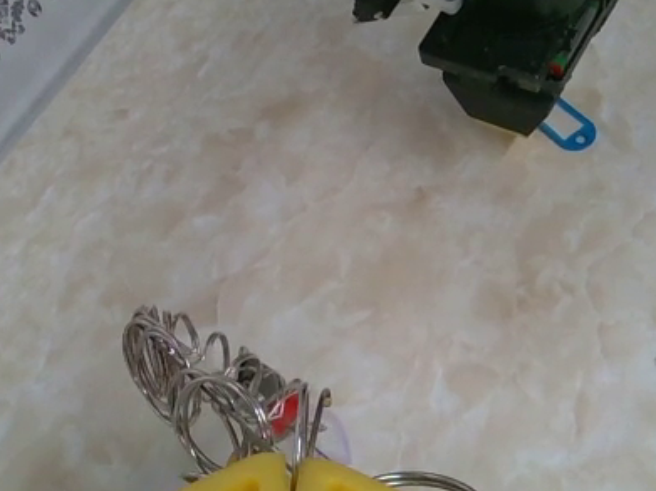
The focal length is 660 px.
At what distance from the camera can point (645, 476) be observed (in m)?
0.284

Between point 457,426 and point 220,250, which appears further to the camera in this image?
point 220,250

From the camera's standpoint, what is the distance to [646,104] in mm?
389

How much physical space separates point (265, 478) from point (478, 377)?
0.258 m

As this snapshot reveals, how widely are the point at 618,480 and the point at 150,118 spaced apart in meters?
0.392

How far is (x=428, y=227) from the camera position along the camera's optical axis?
1.250ft

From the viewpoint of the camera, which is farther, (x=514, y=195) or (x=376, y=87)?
(x=376, y=87)

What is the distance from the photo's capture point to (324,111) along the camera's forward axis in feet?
1.495

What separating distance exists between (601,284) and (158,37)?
0.409 meters

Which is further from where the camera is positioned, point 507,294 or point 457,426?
point 507,294

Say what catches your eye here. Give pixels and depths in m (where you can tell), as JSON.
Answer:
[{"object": "desk", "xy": [517, 349], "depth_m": 0.328}, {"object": "red key cap", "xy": [287, 411]}]

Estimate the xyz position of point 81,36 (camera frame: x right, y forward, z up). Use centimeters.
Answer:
(-22.8, 59.7, 19.4)

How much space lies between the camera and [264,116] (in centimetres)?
46.8

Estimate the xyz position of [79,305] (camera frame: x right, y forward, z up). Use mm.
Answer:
(-160, 417, -39)

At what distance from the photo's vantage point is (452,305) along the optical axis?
35.0 centimetres

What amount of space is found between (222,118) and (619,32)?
0.881 feet

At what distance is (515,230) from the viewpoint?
36.5 centimetres

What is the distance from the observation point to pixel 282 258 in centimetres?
39.5
